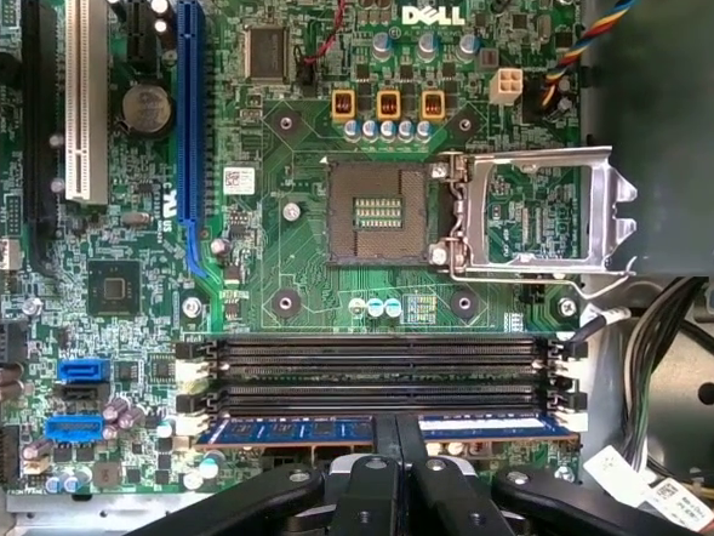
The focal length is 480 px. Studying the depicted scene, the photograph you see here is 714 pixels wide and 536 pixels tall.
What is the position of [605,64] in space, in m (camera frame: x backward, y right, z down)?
(-0.202, 0.105, -0.086)

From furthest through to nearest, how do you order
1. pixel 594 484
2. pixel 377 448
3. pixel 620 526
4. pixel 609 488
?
pixel 594 484 → pixel 609 488 → pixel 377 448 → pixel 620 526

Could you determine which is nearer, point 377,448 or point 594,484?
point 377,448

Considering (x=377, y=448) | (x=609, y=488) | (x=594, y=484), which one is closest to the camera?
(x=377, y=448)

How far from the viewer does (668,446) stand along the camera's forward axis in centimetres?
21.1

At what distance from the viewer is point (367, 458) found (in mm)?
120

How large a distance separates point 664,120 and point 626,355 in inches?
3.95

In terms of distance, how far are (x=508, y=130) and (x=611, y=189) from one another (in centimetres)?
5.0

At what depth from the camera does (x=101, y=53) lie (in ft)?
0.632

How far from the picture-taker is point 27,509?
20.6 cm

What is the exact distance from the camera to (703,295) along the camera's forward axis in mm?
213

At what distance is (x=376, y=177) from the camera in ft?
0.660

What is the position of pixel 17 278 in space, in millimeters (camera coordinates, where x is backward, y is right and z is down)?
(-199, -141, 4)

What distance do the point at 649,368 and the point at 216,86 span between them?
0.217 metres

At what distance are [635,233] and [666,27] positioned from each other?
0.231 feet

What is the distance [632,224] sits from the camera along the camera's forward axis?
0.173 meters

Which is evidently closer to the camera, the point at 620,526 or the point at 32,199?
the point at 620,526

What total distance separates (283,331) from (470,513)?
0.124m

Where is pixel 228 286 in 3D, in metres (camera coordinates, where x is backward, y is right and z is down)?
(-0.200, -0.054, 0.008)

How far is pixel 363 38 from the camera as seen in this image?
0.204m

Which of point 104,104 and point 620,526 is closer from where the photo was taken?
point 620,526

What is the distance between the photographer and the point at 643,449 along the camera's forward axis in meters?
0.195

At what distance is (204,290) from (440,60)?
5.47 inches
